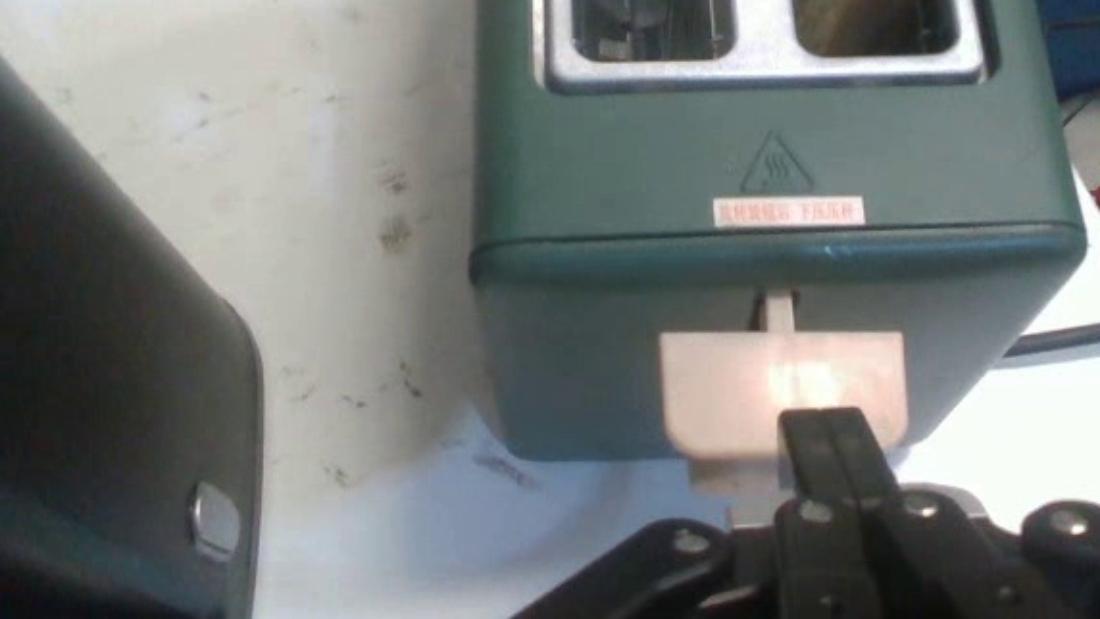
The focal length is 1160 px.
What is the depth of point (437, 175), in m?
0.415
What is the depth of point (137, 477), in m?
0.276
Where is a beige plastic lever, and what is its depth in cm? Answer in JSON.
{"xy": [781, 389], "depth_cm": 23.3}
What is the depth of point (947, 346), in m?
0.279
